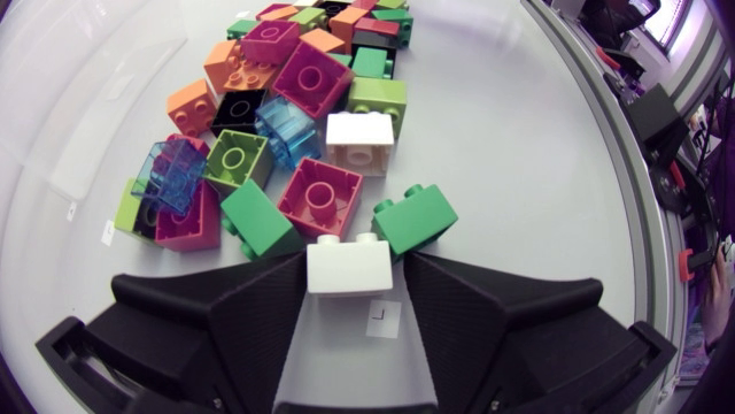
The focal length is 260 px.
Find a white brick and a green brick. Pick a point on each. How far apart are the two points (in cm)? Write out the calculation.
White brick: at (348, 263), depth ≈ 9.5 cm
Green brick: at (414, 219), depth ≈ 10.3 cm
Gap in the image plane ≈ 3.1 cm
Depth gap = 10.3 - 9.5 = 0.8 cm
Total distance = √(gap in the image plane² + depth gap²) = √(3.1² + 0.8²) = 3.2 cm
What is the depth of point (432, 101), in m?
0.18
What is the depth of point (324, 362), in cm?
10.2
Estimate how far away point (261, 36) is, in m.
0.16
